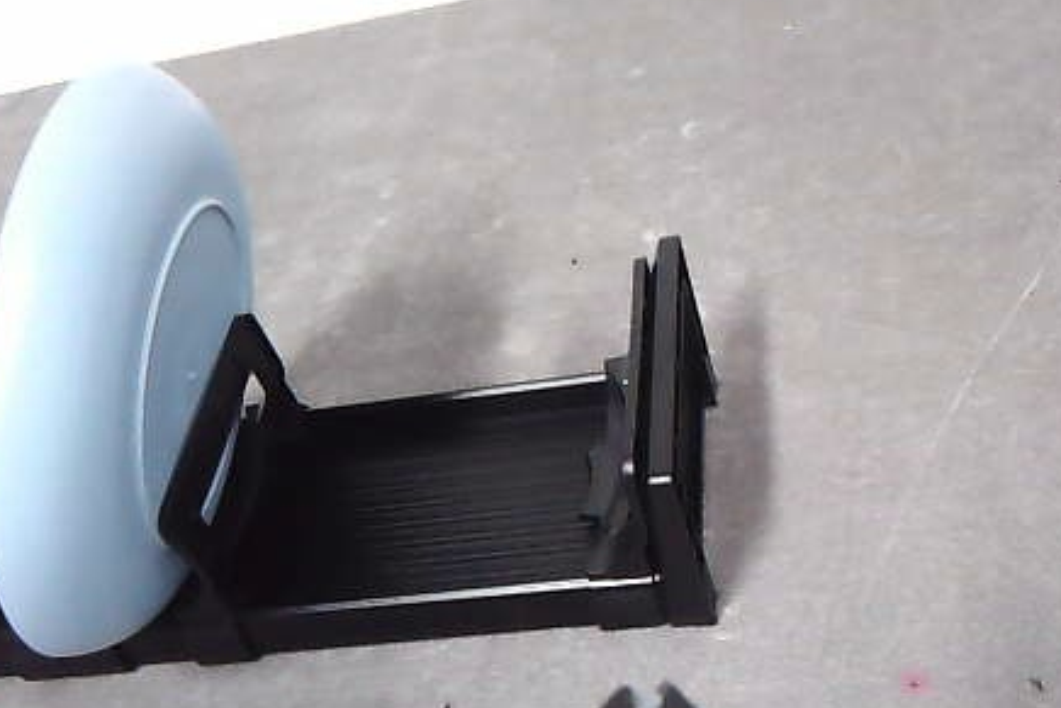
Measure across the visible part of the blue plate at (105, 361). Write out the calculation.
Real size ≈ 18.2 cm
Edges: (34, 650), (172, 75)
Apparent size = √((172 - 34)² + (650 - 75)²) = 591 px
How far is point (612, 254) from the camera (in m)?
0.523
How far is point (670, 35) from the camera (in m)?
0.638
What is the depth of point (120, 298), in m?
0.301
